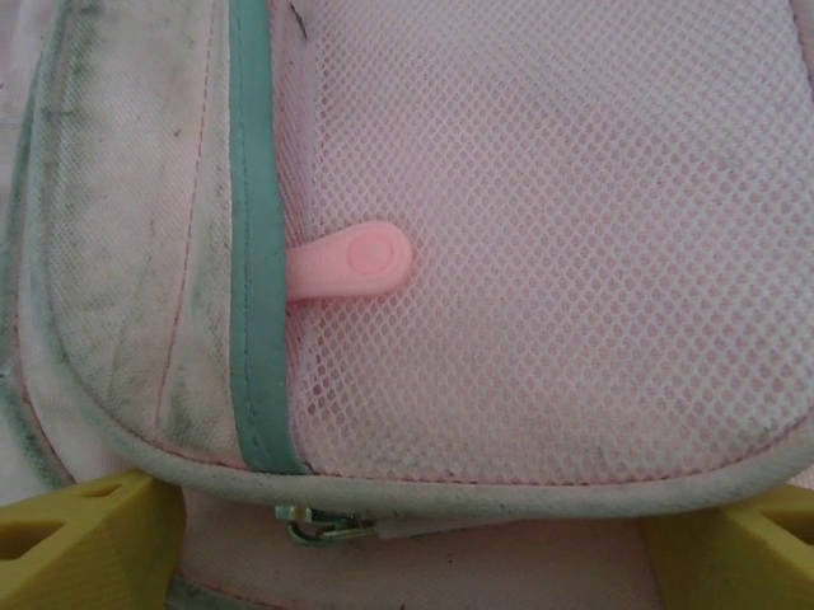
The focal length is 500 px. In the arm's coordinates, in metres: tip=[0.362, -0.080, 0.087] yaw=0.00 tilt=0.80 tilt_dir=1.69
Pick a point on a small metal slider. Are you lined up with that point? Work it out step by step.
Small metal slider: at (316, 524)
Spot straight below the gripper: (412, 489)
Gap right in the picture ≈ -0.019 m
Gap up in the picture ≈ -0.006 m
Picture right, in the arm's axes = (cos(yaw), sin(yaw)) = (cos(0.00), sin(0.00)) = (1.000, 0.000)
Picture up, in the arm's axes = (-sin(yaw), cos(yaw)) = (0.000, 1.000)
Move = gap right × picture right + gap up × picture up = -0.019 × (1.000, 0.000) + (-0.006) × (0.000, 1.000) = (-0.019, -0.006) m
Target = tip + move = (0.362, -0.080) + (-0.019, -0.006) = (0.343, -0.086) m
Length of the move = √((-0.019)² + (-0.006)²) = 0.01992 m
Lined up (within 0.02 m)? 0.01992 < 0.02, so yes
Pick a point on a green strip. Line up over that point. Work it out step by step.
Green strip: at (261, 254)
Spot straight below the gripper: (412, 489)
Gap right in the picture ≈ -0.024 m
Gap up in the picture ≈ 0.039 m
Picture right, in the arm's axes = (cos(yaw), sin(yaw)) = (cos(0.00), sin(0.00)) = (1.000, 0.000)
Picture up, in the arm's axes = (-sin(yaw), cos(yaw)) = (0.000, 1.000)
Move = gap right × picture right + gap up × picture up = -0.024 × (1.000, 0.000) + 0.039 × (0.000, 1.000) = (-0.024, 0.039) m
Target = tip + move = (0.362, -0.080) + (-0.024, 0.039) = (0.338, -0.041) m
Length of the move = √((-0.024)² + 0.039²) = 0.046 m
Lined up already (within 0.02 m)? 0.046 ≥ 0.02, so no
